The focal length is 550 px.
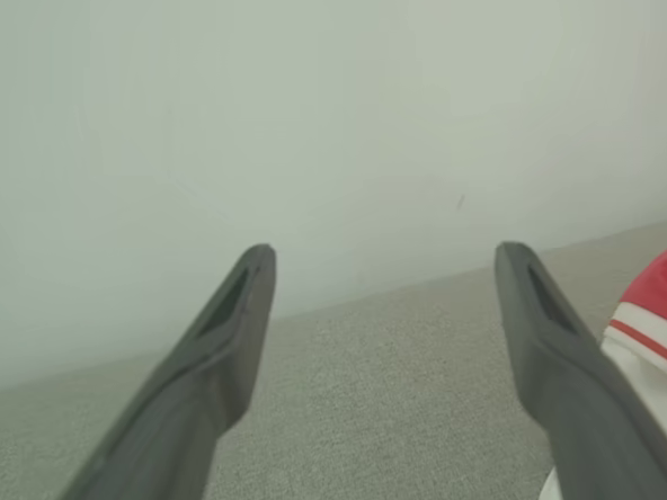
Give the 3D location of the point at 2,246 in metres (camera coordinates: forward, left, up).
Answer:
(0.499, 0.289, 0.004)

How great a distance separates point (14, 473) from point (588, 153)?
1.958ft

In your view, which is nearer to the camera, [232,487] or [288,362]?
[232,487]

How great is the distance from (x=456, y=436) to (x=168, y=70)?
1.242ft

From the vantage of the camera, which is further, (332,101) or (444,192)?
(444,192)

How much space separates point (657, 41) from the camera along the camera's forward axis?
0.566 metres

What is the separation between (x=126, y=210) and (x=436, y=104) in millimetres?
311

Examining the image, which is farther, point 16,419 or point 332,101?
point 332,101

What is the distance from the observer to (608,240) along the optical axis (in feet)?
1.491

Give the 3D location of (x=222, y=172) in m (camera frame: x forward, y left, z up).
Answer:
(0.517, 0.102, 0.072)

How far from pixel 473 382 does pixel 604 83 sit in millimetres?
429

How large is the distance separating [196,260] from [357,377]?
0.270 metres

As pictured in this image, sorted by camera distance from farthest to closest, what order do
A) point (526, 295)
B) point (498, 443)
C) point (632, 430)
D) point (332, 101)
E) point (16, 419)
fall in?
point (332, 101), point (16, 419), point (498, 443), point (526, 295), point (632, 430)

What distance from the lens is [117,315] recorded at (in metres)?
0.546

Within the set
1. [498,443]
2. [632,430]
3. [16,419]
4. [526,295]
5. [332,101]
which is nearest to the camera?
[632,430]

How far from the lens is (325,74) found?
19.85 inches

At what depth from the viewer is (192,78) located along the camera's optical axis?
48.1cm

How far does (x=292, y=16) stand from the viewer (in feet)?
1.572

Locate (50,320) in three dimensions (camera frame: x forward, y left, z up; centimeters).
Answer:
(53.3, 26.5, -6.6)

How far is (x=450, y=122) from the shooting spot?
54.9 centimetres

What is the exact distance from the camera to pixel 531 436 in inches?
10.42

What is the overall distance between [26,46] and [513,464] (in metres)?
0.463

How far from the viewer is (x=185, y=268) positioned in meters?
0.544
